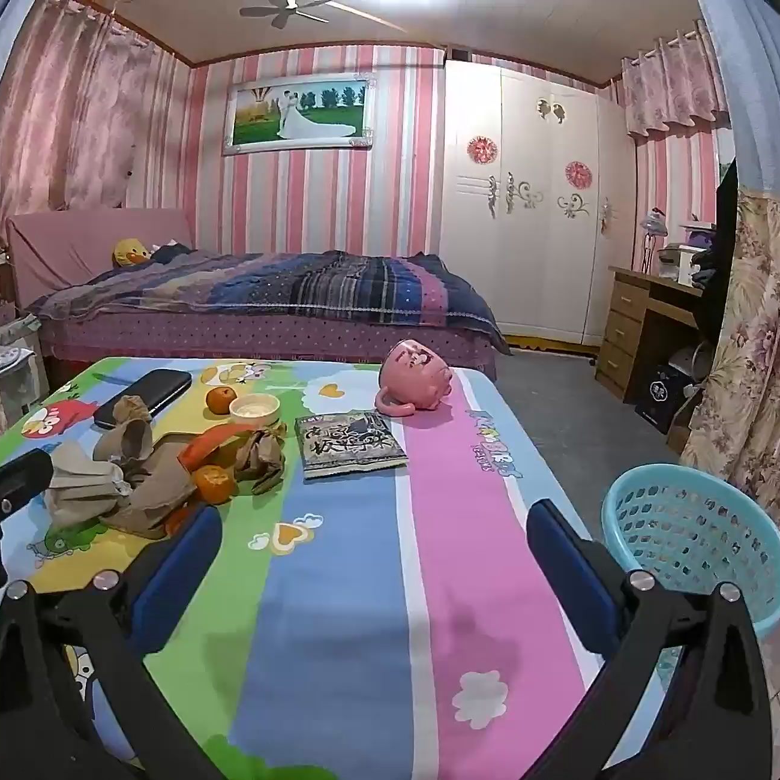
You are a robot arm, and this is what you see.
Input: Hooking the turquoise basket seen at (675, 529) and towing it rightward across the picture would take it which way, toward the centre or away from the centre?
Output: away from the centre
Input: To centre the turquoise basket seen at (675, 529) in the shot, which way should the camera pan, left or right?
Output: right
